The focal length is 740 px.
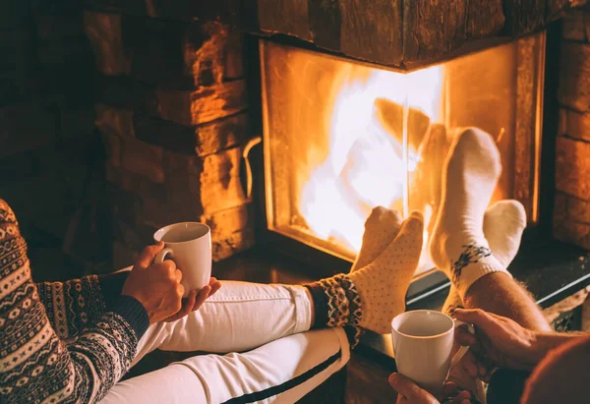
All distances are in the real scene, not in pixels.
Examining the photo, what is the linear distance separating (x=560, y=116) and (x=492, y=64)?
292 mm

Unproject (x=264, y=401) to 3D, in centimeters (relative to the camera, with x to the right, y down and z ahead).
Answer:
(-6, 37, 136)

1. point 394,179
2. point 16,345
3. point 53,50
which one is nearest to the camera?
point 16,345

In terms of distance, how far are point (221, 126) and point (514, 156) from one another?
811mm

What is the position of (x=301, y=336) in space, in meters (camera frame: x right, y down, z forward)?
(0.01, 0.27, 1.49)

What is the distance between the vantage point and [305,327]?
4.91 ft

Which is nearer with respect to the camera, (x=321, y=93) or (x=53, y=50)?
(x=321, y=93)

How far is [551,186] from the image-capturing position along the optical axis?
2.05 meters

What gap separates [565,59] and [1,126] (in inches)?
63.1

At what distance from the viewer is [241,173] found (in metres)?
2.13

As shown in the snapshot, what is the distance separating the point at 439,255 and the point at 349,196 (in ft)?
0.95

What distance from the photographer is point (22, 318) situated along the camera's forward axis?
0.99 metres

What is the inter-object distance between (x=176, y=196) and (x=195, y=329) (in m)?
0.73

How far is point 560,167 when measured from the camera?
202 centimetres

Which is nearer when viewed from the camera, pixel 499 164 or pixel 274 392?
pixel 274 392

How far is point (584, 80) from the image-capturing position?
189cm

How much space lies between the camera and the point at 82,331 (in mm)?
1318

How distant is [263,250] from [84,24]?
86cm

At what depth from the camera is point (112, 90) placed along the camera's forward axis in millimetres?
2195

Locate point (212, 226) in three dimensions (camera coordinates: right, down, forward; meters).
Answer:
(-0.24, 0.07, 2.11)

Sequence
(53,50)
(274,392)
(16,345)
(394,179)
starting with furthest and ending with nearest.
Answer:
(53,50) → (394,179) → (274,392) → (16,345)

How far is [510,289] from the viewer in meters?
1.55
